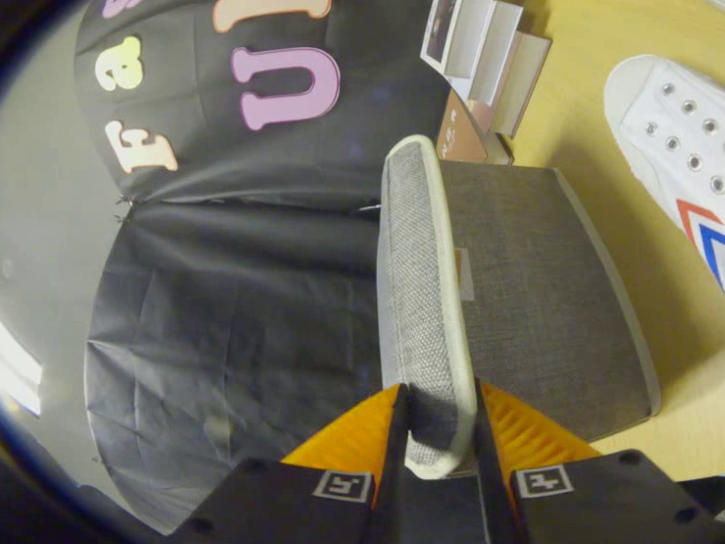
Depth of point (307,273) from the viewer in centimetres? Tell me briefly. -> Roughly 100.9 cm.
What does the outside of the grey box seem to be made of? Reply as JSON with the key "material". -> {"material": "woven fabric"}
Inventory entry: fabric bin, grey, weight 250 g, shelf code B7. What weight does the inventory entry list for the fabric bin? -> 250 g
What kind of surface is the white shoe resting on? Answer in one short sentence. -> It is on a smooth, yellowish surface that looks like light wood.
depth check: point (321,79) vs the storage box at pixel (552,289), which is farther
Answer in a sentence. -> It's point (321,79).
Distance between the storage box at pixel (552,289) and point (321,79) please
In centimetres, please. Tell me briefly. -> Estimated: 86.3 cm.
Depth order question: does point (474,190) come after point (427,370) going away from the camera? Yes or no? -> Yes
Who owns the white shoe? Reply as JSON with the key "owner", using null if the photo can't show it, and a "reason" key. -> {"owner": null, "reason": "The photo does not show who the shoe belongs to."}
